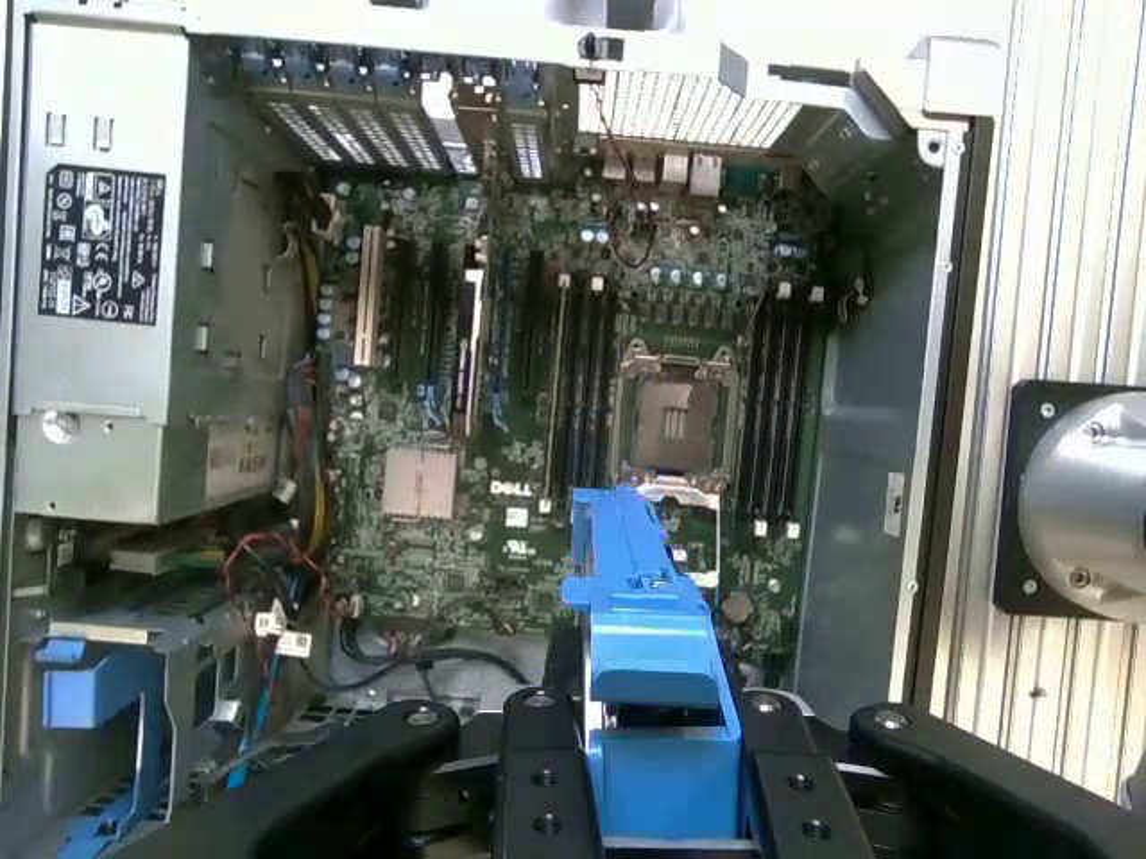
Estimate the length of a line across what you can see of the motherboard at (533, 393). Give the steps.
Actual span ≈ 30.6 cm
Edges: (334, 377), (816, 416)
Apparent span = √((816 − 334)² + (416 − 377)²) = 484 px
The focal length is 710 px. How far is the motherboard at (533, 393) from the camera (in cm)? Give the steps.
Depth = focal length × actual span / apparent span = 710 × 30.6 / 484 = 44.9 cm
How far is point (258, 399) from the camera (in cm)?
39.5
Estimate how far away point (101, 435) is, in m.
0.305
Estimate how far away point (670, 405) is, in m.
0.452
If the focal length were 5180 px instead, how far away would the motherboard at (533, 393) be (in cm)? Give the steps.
Depth = focal length × actual span / apparent span = 5180 × 30.6 / 484 = 327.5 cm
